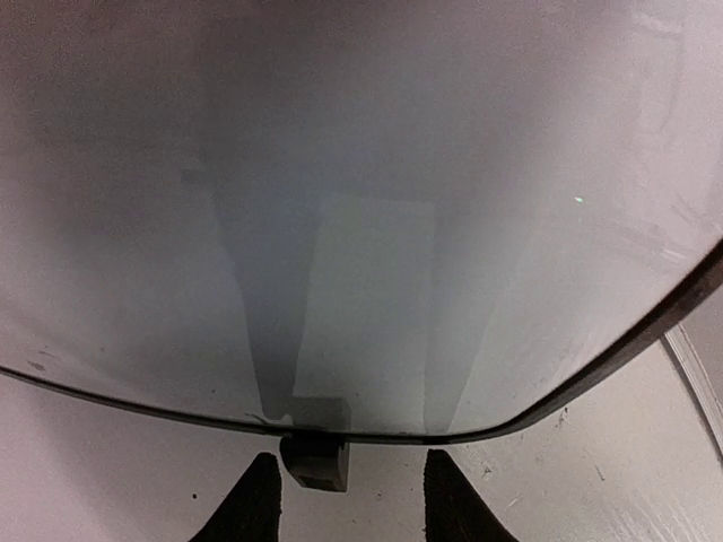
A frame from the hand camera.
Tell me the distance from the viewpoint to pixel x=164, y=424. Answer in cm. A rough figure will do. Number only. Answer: 11
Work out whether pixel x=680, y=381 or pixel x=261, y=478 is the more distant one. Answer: pixel x=680, y=381
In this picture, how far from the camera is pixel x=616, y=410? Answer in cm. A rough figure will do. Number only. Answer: 12
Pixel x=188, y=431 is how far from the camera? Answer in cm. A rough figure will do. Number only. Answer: 11
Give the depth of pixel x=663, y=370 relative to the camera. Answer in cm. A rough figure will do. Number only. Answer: 12
